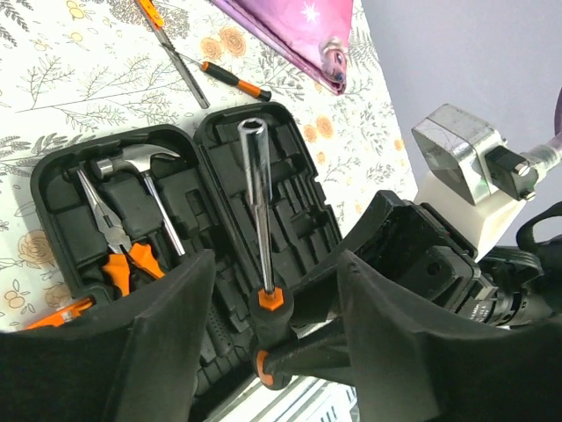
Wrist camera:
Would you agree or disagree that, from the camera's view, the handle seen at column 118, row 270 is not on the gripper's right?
Agree.
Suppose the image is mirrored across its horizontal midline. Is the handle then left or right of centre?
Left.
